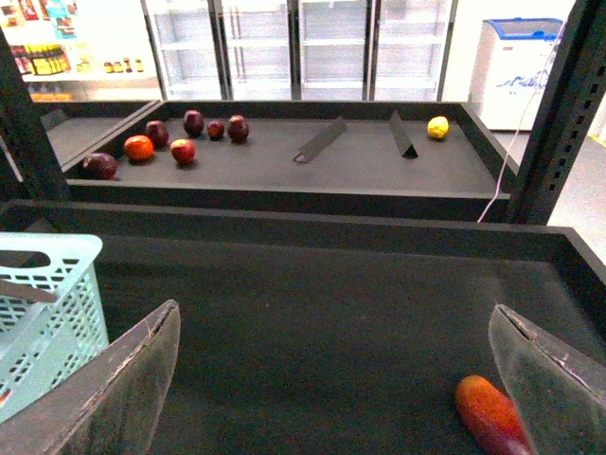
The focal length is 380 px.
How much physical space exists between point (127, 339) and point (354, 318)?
56.3 centimetres

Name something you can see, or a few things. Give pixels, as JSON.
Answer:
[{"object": "elongated orange-red fruit", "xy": [488, 411]}]

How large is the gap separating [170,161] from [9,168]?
1.275 ft

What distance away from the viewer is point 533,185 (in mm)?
685

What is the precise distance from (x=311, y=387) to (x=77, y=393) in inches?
19.21

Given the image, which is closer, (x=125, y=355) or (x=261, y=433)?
(x=125, y=355)

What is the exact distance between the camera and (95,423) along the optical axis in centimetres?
6.4

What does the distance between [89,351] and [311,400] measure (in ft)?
0.973

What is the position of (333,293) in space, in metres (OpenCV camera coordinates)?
(0.054, 0.108, 0.665)

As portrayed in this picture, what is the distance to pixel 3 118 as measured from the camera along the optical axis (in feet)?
2.478

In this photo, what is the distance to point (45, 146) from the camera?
0.822m

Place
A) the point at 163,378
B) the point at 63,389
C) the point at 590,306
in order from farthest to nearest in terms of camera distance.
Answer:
1. the point at 590,306
2. the point at 163,378
3. the point at 63,389

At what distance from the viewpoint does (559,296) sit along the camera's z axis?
25.44 inches

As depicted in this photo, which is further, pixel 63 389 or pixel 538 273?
pixel 538 273

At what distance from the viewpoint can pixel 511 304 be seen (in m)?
0.634

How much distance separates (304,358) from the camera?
55.4 cm

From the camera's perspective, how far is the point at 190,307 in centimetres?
64.0

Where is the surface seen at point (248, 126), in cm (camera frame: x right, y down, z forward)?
(-17.9, -34.5, 123.2)
